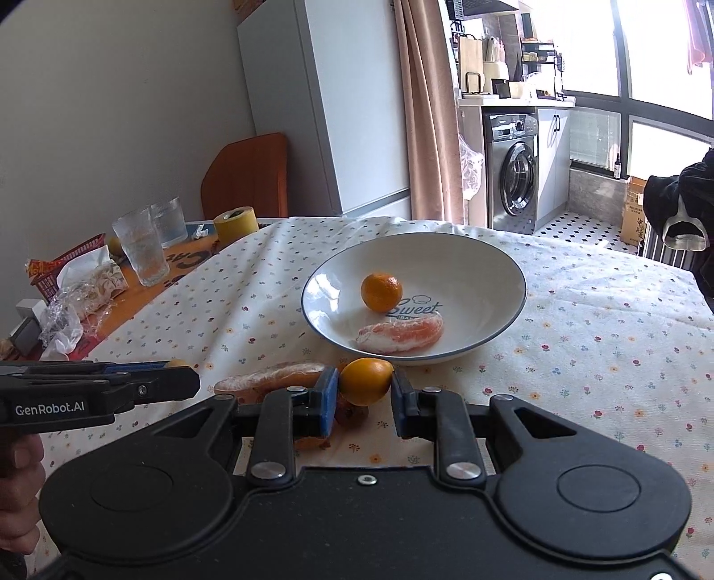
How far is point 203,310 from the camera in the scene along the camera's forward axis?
38.5 centimetres

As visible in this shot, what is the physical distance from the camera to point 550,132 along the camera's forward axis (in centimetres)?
179.2

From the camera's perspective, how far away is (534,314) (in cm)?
29.3

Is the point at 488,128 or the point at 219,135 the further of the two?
the point at 488,128

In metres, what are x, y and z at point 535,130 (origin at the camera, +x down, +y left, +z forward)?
(-0.989, -1.018, 1.640)

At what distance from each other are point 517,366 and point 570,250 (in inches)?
9.36

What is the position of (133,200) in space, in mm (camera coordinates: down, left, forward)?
(-368, 916, 1033)

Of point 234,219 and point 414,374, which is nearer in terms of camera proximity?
point 414,374

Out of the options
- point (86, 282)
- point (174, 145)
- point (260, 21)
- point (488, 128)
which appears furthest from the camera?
point (488, 128)

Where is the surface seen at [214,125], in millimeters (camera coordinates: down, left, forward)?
(-707, 632, 1153)

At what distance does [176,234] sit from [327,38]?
736mm

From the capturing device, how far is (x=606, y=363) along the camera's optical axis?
0.222 m

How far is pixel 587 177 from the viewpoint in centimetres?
209.5

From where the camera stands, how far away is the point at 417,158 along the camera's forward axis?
1.162 m

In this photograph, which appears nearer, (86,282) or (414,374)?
(414,374)

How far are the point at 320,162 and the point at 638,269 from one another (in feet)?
3.099

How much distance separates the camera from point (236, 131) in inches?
48.21

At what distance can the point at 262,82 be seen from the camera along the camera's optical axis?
1051 millimetres

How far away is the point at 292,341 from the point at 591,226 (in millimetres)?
2549

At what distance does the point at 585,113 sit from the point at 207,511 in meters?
2.943

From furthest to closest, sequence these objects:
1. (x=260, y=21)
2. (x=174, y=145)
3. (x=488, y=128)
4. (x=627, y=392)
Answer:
(x=488, y=128) → (x=174, y=145) → (x=260, y=21) → (x=627, y=392)

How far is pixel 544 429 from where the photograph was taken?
0.072 meters

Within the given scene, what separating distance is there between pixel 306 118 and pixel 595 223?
226.9cm
